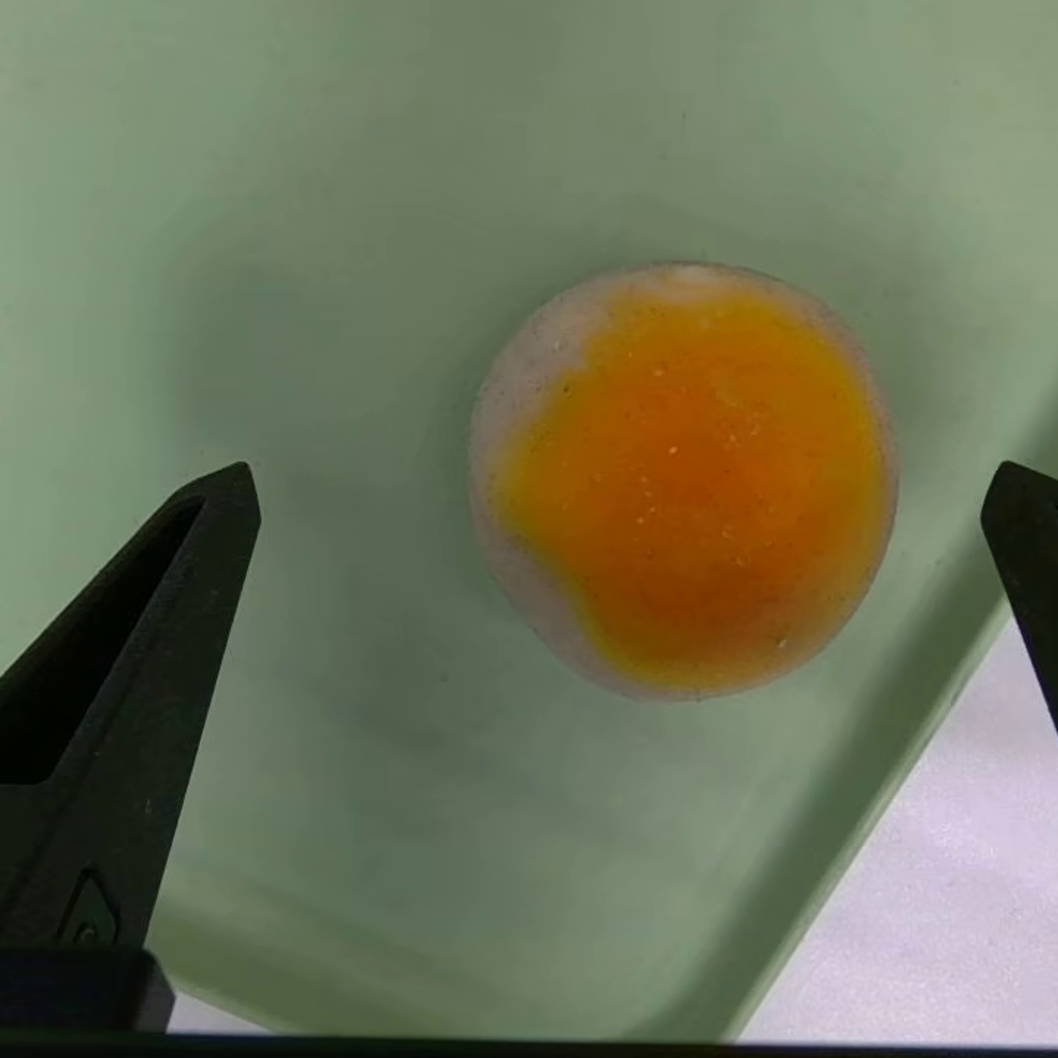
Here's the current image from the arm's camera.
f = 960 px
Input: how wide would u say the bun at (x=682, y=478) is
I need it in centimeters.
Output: 5.8
